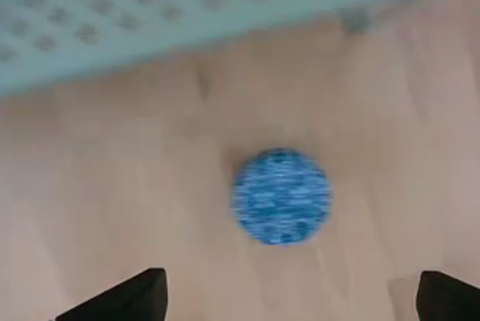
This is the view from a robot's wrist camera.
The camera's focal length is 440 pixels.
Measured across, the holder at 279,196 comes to 63 millimetres.
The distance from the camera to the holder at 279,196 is 276 millimetres.
